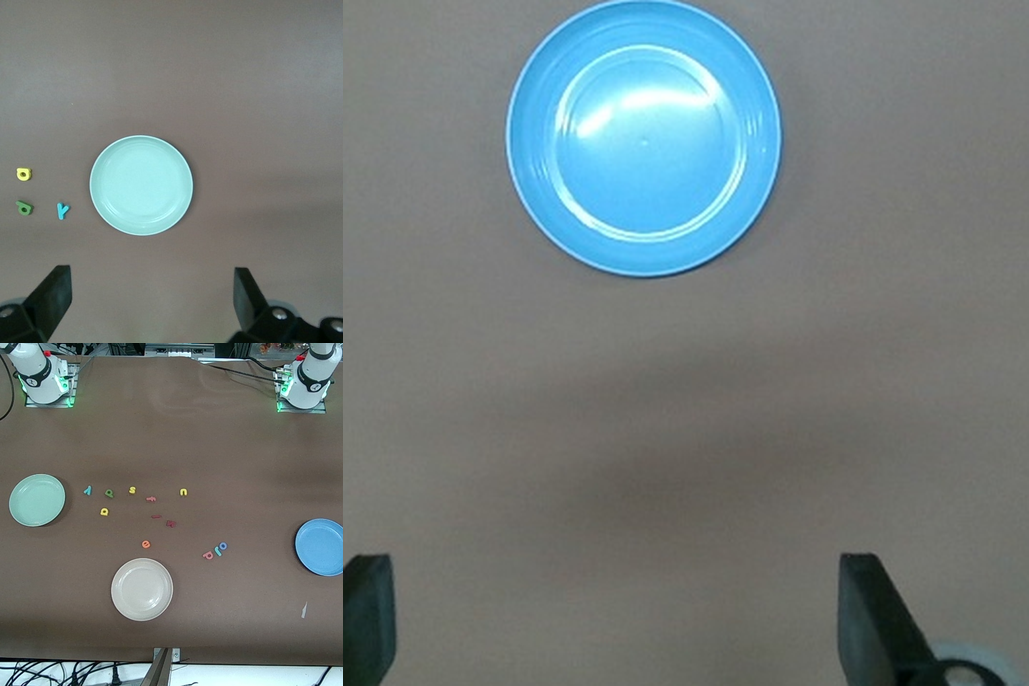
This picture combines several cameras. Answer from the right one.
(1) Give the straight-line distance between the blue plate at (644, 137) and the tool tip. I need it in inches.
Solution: 16.9
